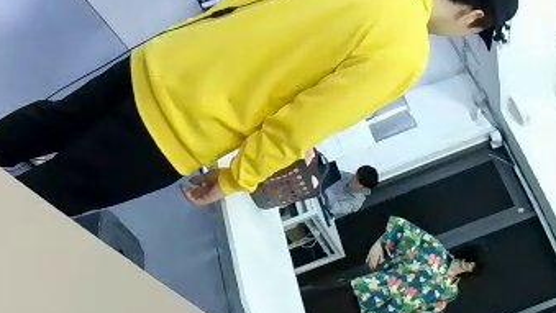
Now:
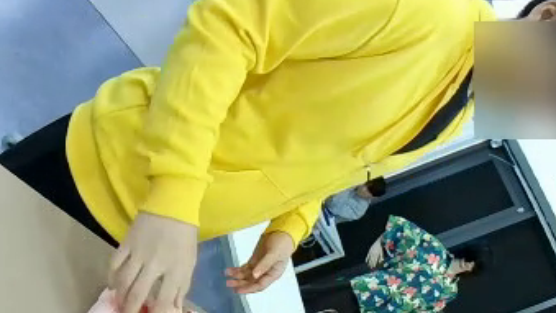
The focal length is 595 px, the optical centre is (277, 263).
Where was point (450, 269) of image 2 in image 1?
[450, 270]
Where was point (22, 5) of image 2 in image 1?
[21, 7]
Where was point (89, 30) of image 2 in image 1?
[88, 32]
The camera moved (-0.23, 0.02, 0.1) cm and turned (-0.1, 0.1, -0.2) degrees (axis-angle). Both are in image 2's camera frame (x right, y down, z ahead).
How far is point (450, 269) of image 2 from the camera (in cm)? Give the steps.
In image 1: (450, 270)
Lens distortion: small
Without the rotation = (450, 270) rotated by (0.1, -0.1, 0.2) degrees = (449, 270)
Shift in x = 449 - 450 = -1 px, too small to triangulate
Estimated depth ≈ 313.3 cm
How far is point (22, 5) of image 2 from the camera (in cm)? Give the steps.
In image 1: (21, 7)
Lens distortion: too large to triangulate
Estimated depth ≈ 249.3 cm
